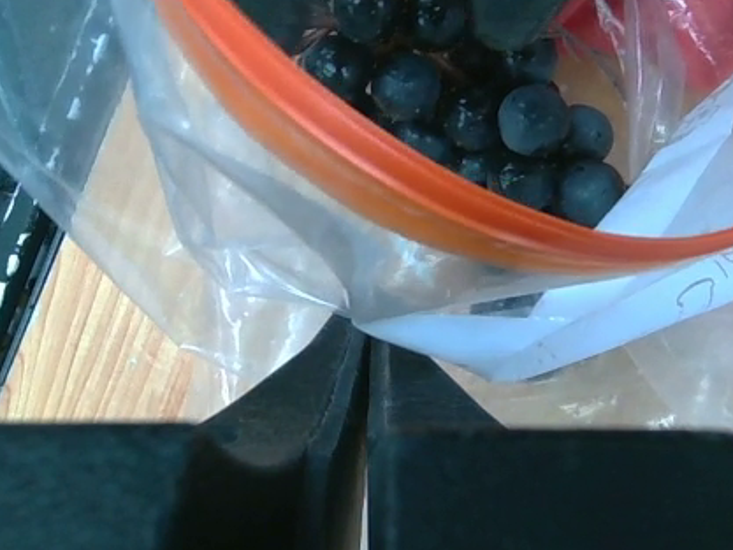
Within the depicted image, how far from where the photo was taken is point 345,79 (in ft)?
0.57

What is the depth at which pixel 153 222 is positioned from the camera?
0.782 ft

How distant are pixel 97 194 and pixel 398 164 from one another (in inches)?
7.30

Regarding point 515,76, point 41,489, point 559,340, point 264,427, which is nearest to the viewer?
point 41,489

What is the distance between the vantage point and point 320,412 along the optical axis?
0.282 feet

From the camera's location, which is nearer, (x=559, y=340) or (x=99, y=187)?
(x=559, y=340)

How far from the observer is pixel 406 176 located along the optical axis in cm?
8.4

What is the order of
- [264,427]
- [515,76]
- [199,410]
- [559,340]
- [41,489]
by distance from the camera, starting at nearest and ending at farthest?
[41,489]
[264,427]
[559,340]
[515,76]
[199,410]

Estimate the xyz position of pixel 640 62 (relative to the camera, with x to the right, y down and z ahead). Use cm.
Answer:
(8.5, -6.5, 20.2)

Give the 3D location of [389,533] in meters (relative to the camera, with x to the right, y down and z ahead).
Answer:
(0.001, 0.011, 0.031)

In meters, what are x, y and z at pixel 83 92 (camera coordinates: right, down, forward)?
(-0.100, -0.065, 0.241)

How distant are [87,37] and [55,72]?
0.055ft

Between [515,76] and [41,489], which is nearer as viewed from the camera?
[41,489]

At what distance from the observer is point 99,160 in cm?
24.0

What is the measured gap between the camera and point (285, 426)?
81mm

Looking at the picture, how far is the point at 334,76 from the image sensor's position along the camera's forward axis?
172 millimetres

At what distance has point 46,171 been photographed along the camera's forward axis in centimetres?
24.2

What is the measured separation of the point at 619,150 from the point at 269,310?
0.13m

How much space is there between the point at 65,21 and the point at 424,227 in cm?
20.8

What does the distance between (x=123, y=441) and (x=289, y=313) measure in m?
0.20

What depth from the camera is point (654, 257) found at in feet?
0.32

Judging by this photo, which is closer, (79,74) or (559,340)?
(559,340)
